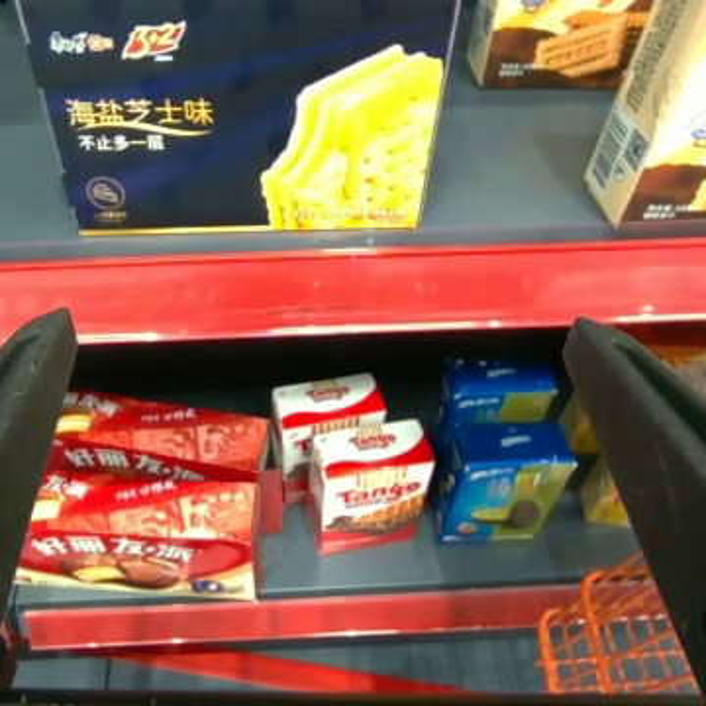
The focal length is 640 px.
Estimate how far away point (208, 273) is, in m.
0.312
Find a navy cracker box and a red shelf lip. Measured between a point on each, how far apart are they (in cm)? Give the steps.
Navy cracker box: at (246, 108), depth ≈ 26.8 cm
Red shelf lip: at (350, 291), depth ≈ 32.8 cm
Offset across the image ≈ 8.7 cm
Depth offset = 32.8 - 26.8 = 6.0 cm
Straight-line distance = √(offset across the image² + depth offset²) = √(8.7² + 6.0²) = 10.6 cm
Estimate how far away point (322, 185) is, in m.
0.300
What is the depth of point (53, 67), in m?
0.249
